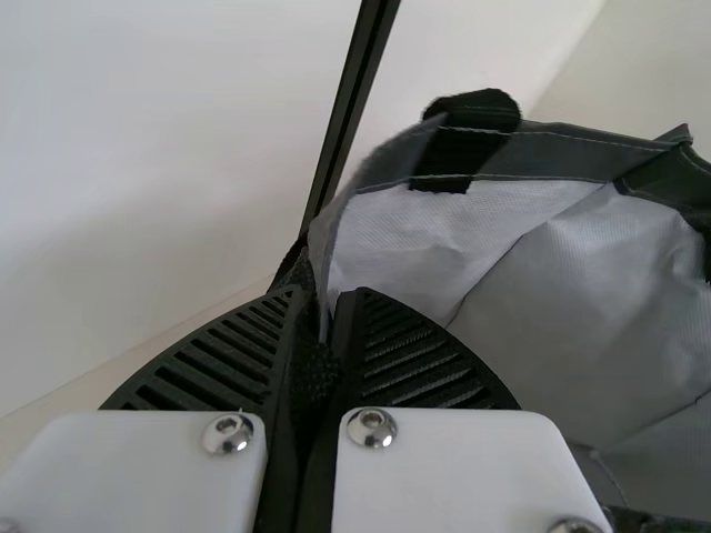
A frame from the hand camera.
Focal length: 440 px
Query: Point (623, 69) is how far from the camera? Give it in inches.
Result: 25.1 in
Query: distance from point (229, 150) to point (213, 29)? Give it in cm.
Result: 9.0 cm
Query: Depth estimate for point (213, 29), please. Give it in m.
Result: 0.233 m
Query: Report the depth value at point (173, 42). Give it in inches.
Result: 8.8 in
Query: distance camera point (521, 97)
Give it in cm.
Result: 66.0 cm
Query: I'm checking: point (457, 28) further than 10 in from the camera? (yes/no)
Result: Yes
